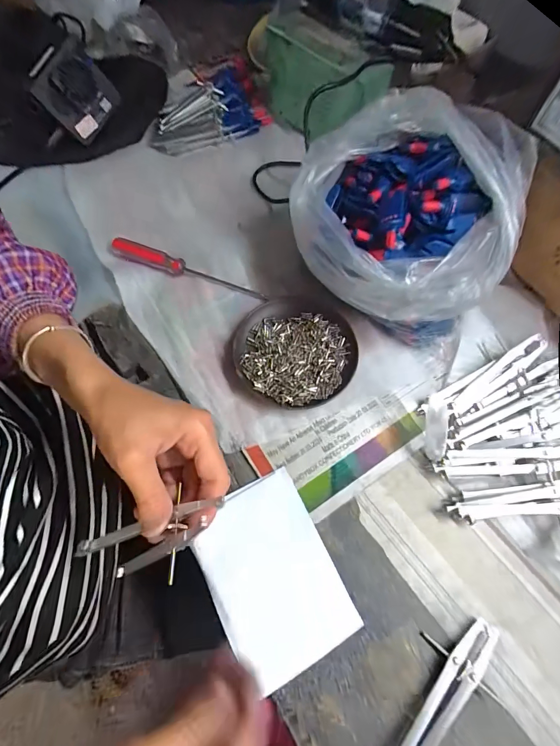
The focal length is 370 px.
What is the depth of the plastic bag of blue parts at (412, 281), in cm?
35.0
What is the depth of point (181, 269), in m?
0.396
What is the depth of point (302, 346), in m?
0.355
